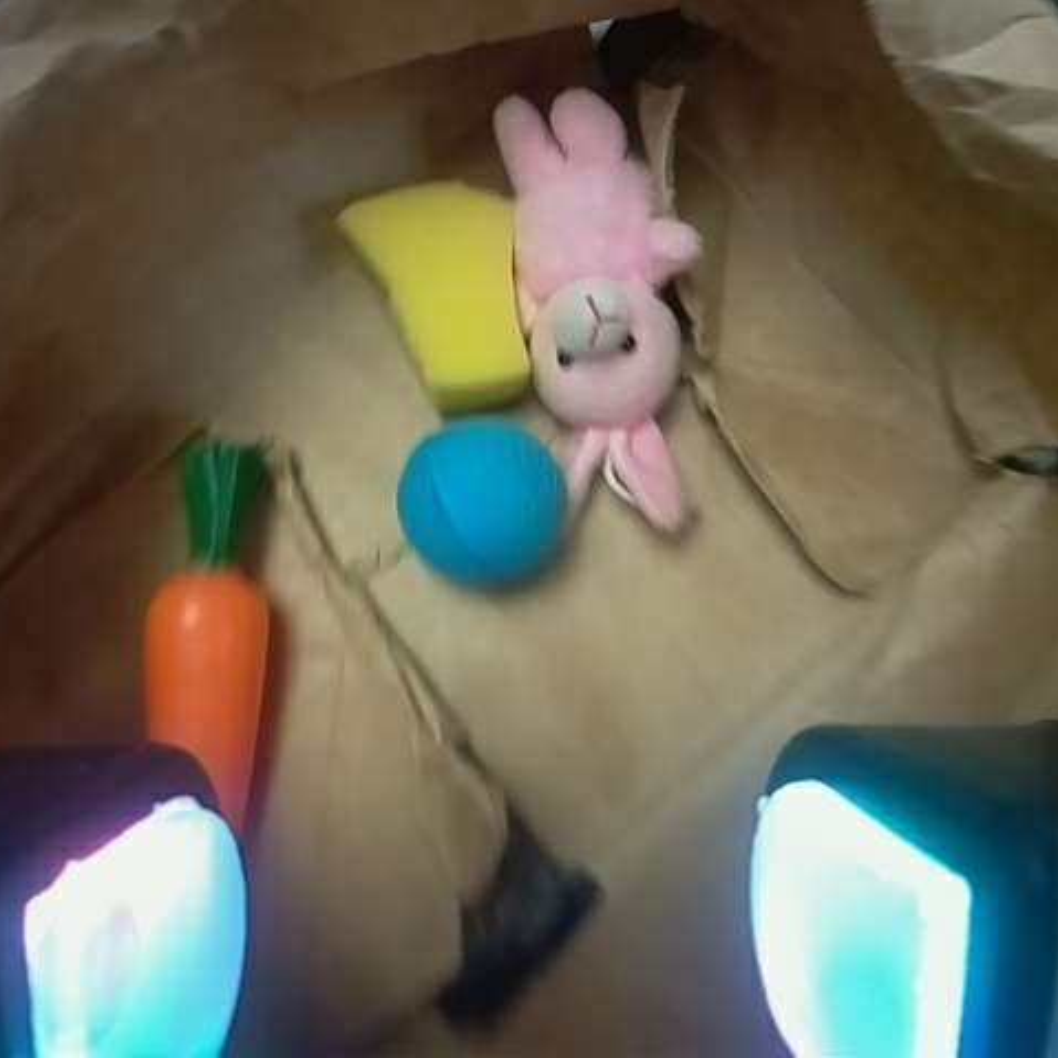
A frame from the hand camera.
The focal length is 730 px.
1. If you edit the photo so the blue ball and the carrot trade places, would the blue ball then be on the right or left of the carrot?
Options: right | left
left
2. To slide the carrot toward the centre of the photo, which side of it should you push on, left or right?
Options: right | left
left
